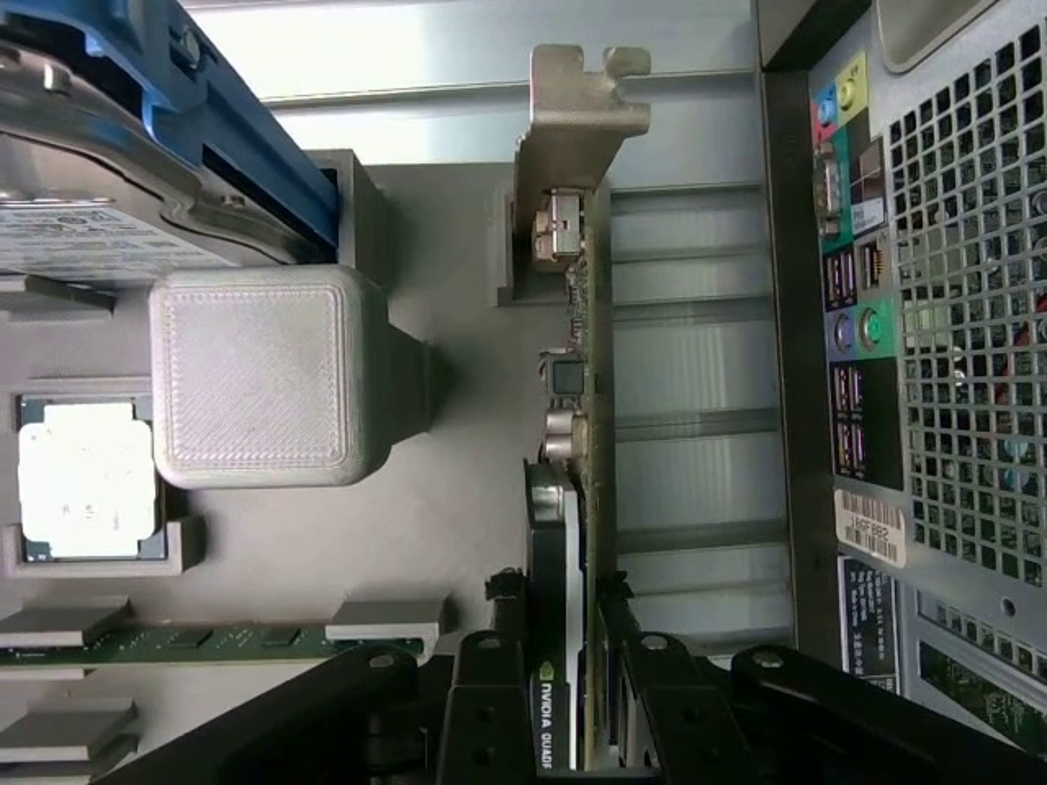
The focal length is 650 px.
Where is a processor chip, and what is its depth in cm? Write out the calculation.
Pixel: (87, 475)
Endpoints: (84, 404), (91, 558)
Apparent span = sqrt((91 - 84)^2 + (558 - 404)^2) = 154 px
Physical span: about 5.0 cm
Distance = focal length * physical span / apparent span = 650 * 5.0 / 154 = 21.1 cm
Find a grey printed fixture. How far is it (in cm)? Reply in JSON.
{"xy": [390, 620], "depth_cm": 20.1}
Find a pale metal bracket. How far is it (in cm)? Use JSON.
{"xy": [576, 148], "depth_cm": 11.2}
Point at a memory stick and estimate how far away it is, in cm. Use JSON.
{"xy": [166, 656], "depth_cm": 19.7}
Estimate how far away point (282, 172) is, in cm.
14.0
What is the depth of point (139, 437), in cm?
20.4
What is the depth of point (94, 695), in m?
0.220
